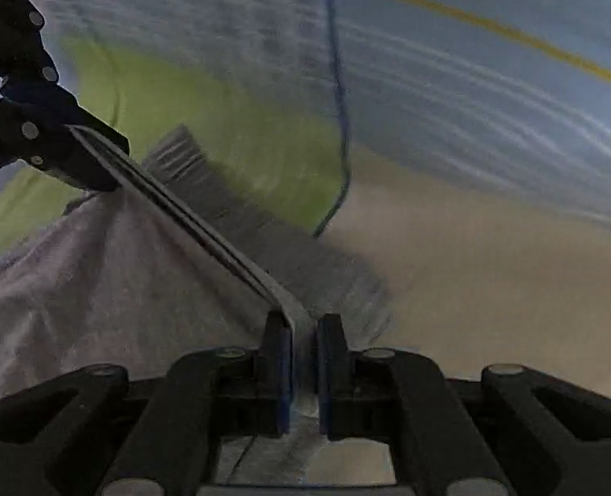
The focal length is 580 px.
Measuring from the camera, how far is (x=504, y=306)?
210mm

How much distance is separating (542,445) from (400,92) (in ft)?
0.460

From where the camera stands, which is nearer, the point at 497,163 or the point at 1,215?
the point at 497,163

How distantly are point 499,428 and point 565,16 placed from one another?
3.97 inches

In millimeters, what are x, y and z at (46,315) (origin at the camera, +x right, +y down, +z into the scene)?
(-107, 30, 223)

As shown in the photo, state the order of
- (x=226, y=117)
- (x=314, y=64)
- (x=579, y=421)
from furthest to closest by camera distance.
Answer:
1. (x=226, y=117)
2. (x=314, y=64)
3. (x=579, y=421)

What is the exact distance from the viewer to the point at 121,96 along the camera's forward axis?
0.295 meters

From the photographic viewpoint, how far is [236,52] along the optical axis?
21.6cm

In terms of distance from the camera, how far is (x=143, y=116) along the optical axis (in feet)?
0.945

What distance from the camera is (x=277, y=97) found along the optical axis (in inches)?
8.93

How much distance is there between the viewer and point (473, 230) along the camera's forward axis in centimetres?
21.6

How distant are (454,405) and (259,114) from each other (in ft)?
0.628

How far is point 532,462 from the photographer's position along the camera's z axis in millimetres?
68

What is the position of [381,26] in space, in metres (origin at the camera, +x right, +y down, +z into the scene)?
(0.023, -0.066, 0.163)

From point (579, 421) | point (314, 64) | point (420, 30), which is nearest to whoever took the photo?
point (579, 421)

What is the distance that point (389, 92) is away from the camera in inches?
7.33

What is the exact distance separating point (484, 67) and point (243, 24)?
9.1 cm

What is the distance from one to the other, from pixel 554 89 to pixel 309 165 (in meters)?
0.123

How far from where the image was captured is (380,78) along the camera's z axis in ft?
0.600

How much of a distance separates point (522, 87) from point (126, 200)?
16.1 centimetres

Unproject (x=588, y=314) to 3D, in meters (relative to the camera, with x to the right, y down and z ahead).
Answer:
(0.104, 0.027, 0.195)

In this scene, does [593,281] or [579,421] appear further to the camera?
[593,281]

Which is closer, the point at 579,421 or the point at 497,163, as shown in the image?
the point at 579,421
